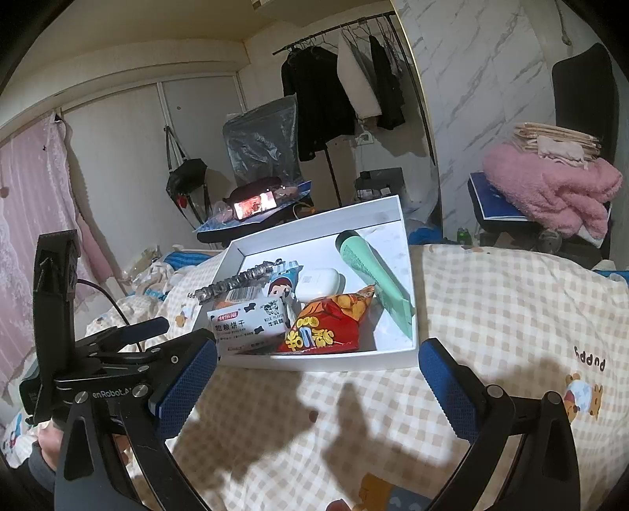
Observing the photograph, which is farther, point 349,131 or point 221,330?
point 349,131

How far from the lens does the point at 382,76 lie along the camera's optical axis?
923mm

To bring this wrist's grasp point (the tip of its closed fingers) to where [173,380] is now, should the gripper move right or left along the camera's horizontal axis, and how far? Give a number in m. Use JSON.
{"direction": "left", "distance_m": 0.052}

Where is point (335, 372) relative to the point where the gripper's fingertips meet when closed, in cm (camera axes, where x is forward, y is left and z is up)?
(6.8, -1.4, -5.1)

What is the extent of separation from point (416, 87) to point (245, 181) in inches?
43.19

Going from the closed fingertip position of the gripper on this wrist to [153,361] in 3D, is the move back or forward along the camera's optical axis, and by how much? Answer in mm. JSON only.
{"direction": "back", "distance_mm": 20}

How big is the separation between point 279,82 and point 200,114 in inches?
26.40

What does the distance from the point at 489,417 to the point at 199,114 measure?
2079 millimetres

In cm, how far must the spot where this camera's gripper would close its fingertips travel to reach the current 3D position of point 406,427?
9.1

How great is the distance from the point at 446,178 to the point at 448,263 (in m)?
0.97

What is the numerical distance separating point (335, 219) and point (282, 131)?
0.94 m

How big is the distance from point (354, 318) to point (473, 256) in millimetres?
139

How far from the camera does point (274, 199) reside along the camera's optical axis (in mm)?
882

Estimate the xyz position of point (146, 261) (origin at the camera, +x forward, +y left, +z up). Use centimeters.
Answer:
(125.8, 107.6, 5.1)

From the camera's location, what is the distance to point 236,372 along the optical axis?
0.801 ft

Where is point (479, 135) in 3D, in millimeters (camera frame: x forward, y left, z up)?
(757, -694, 578)

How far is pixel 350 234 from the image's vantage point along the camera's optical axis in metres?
0.26

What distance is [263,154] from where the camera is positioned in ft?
3.61

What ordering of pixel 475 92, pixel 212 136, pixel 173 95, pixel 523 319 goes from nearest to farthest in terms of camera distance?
pixel 523 319
pixel 475 92
pixel 173 95
pixel 212 136

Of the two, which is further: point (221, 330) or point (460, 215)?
point (460, 215)

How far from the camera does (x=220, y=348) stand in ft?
0.69

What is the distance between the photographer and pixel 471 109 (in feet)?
2.32

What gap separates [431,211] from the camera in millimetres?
1205

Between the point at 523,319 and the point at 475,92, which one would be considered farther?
the point at 475,92

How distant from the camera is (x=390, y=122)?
118.5cm

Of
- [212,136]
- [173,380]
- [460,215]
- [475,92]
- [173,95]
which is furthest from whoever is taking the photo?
[212,136]

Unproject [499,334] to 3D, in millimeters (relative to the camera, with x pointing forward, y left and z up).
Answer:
(147, -142, -51)
